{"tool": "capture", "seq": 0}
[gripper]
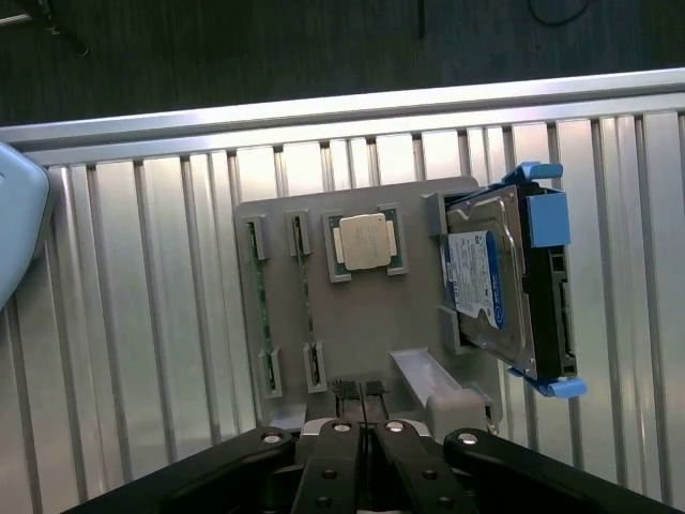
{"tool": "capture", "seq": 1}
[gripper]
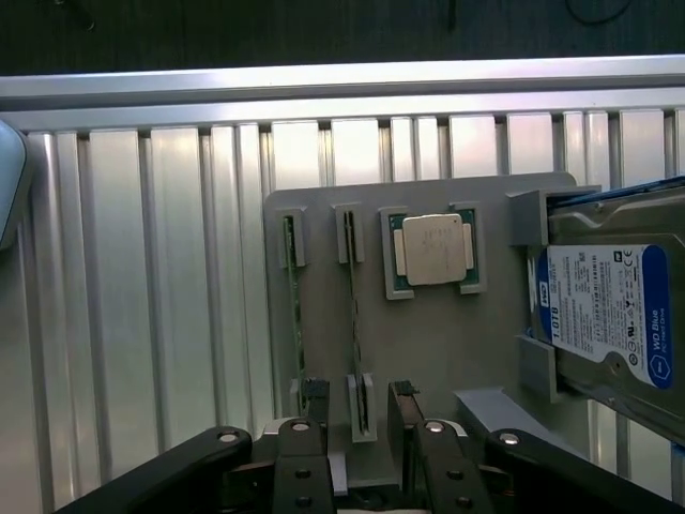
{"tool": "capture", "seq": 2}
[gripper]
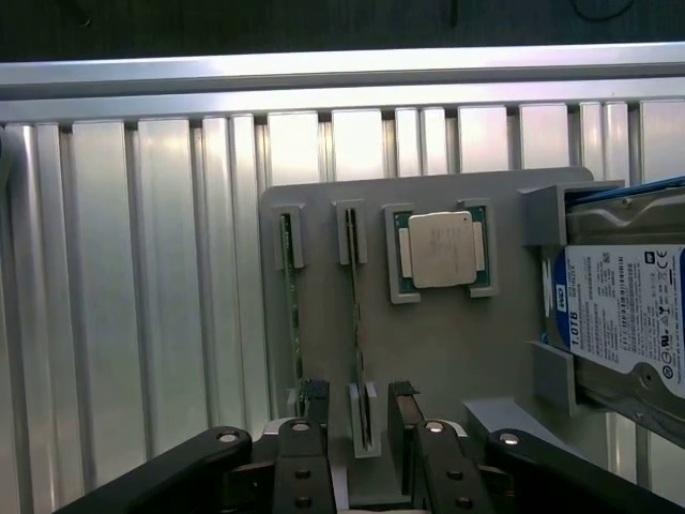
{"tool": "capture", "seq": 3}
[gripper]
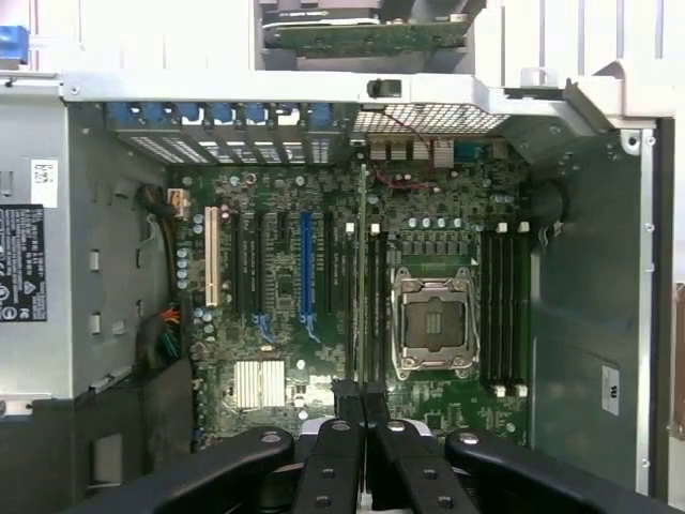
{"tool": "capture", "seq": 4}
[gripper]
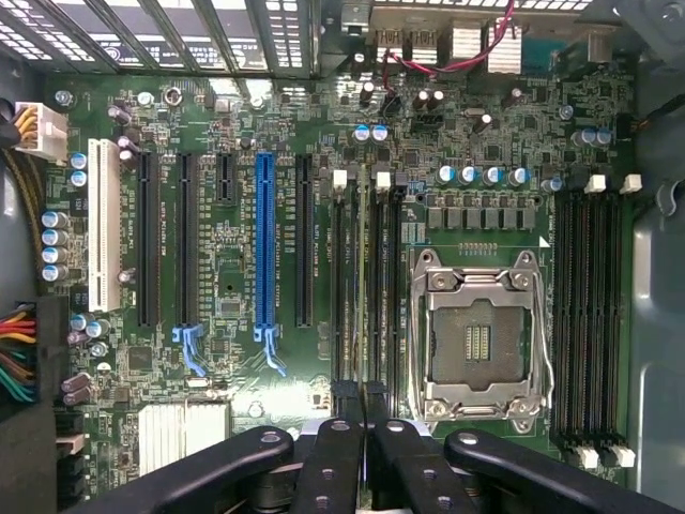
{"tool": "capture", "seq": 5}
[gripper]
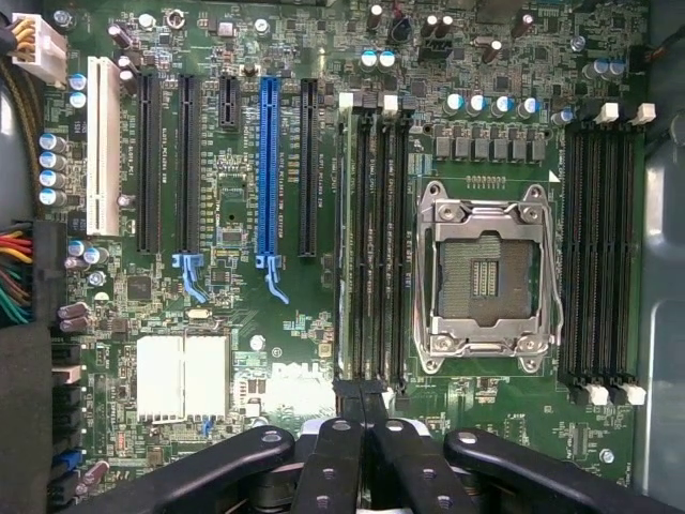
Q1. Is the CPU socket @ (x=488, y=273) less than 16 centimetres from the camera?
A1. No

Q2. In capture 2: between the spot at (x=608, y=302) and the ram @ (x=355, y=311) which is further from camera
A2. ram @ (x=355, y=311)

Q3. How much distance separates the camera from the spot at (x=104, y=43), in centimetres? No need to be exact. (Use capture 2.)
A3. 108

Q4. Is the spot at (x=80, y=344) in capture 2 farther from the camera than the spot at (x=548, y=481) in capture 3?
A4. Yes

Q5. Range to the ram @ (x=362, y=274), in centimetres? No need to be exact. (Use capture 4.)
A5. 23

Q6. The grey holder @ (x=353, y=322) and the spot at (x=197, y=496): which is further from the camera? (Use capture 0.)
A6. grey holder @ (x=353, y=322)

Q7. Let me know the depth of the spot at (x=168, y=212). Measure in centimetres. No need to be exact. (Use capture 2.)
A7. 26

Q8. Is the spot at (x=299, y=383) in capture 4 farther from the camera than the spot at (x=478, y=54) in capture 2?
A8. No

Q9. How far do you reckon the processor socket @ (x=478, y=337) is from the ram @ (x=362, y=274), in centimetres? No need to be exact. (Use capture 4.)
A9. 7

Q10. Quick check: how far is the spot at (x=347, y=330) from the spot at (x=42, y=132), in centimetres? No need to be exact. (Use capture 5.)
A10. 19

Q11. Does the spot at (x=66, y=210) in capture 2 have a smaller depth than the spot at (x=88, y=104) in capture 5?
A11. No

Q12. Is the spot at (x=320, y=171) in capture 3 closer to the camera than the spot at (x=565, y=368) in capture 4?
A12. No

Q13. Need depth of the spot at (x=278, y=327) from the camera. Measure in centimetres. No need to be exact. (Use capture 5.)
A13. 22

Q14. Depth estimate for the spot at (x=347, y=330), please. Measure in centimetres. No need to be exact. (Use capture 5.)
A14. 22

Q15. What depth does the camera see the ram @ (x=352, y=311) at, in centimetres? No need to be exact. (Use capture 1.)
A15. 27

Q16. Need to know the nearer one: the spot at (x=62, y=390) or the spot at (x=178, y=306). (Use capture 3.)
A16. spot at (x=62, y=390)

